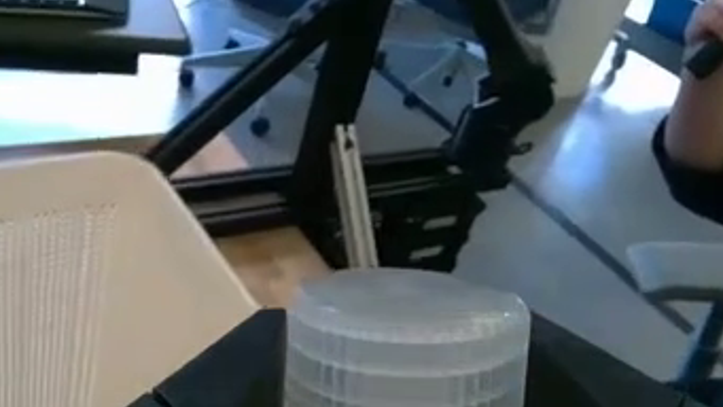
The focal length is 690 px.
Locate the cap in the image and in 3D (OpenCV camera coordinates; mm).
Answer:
[406,344], at (6, 19, 91)

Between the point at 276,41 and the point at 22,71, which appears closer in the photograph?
the point at 276,41

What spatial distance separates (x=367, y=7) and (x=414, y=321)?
0.46m

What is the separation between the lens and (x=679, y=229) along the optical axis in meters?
2.57

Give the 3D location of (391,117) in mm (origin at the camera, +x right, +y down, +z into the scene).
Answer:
(104, -319, 2597)

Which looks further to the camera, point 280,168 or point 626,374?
point 280,168

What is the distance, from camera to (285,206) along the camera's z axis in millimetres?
646

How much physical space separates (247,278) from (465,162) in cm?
32.1

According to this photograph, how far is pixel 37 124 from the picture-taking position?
680mm

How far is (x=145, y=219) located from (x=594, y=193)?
252.3 cm

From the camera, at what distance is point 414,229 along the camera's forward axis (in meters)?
0.75

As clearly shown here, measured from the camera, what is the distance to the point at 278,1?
6.236 feet

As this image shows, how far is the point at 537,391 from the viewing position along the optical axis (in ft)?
0.28

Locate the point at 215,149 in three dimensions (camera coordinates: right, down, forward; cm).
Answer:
(-15.1, -5.5, 69.5)

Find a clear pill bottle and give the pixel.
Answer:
(403, 391)

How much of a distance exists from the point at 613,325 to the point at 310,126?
1.64 meters

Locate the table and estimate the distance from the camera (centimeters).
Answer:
(15, 22), 64.5 centimeters

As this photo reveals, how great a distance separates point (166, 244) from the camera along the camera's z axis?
0.29 metres

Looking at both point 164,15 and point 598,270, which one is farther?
point 598,270

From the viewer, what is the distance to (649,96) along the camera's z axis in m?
3.58
